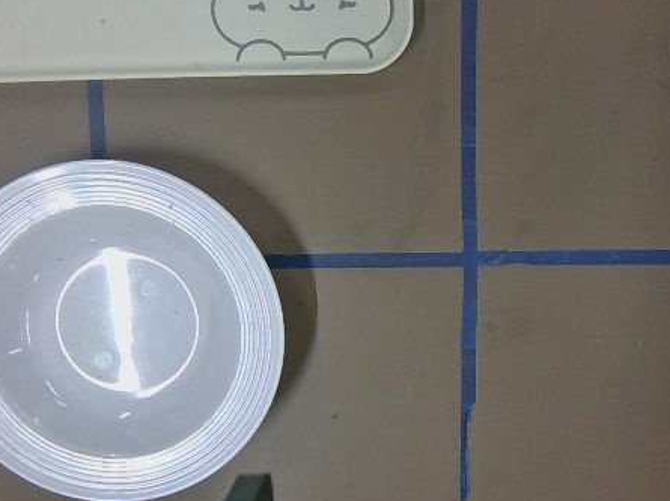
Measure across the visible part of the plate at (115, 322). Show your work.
True size: about 22.3 cm
Opposite edges: (114, 161), (114, 500)
Apparent size = 500 - 161 = 339 px
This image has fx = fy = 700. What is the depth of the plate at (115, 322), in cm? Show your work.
Depth = focal length * true size / apparent size = 700 * 22.3 / 339 = 46.0 cm
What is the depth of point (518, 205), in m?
0.469
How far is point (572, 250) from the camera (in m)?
0.474
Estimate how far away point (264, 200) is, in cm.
46.6
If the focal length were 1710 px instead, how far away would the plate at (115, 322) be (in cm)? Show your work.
Depth = focal length * true size / apparent size = 1710 * 22.3 / 339 = 112.5 cm
